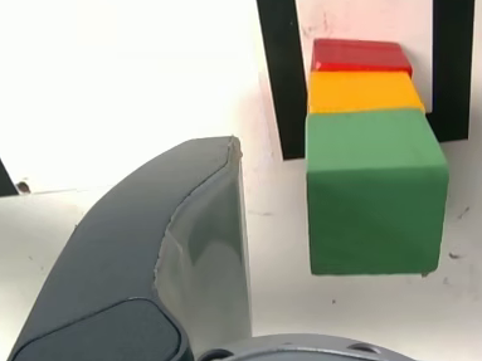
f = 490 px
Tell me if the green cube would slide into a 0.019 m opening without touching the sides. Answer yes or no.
No

